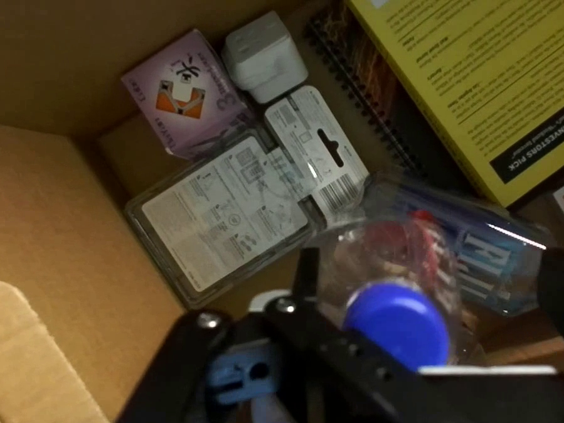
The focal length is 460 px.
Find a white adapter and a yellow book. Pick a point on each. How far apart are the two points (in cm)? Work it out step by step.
White adapter: at (265, 56), depth ~ 31.3 cm
Yellow book: at (504, 81), depth ~ 32.9 cm
Gap in the image plane ~ 16.8 cm
Depth gap = 32.9 - 31.3 = 1.6 cm
Total distance = sqrt(gap in the image plane**2 + depth gap**2) = sqrt(16.8**2 + 1.6**2) = 16.9 cm
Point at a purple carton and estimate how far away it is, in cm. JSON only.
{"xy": [186, 94], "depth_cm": 31.0}
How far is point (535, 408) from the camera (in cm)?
8.7
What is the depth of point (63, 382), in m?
0.18
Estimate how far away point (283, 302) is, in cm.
11.9
